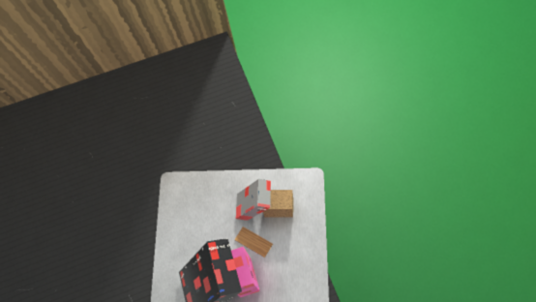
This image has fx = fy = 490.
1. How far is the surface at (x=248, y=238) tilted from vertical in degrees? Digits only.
90
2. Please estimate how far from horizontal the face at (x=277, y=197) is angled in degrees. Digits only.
0
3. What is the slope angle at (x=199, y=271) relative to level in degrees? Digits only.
60
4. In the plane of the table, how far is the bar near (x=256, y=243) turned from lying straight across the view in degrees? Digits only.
32
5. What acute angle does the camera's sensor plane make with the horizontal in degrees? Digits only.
23
